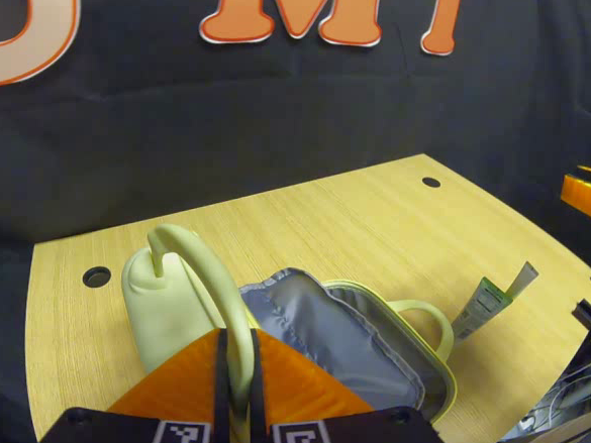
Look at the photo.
[request] Please give distance of the point at (304, 411) from the point at (173, 373). I need it in meters. A rough figure will do.
[reply] 0.05
[request] Tell me the distance between the camera and the point at (298, 422). I need it in meters. A rough figure will do.
[reply] 0.07
[request] Give me the depth of the point at (311, 432). I need it in meters. A rough figure will do.
[reply] 0.07
[request] Say the depth of the point at (173, 373). I need it in meters. A rough figure will do.
[reply] 0.10
[request] What distance separates the point at (304, 411) from the camera in meters? A rough figure will do.
[reply] 0.08
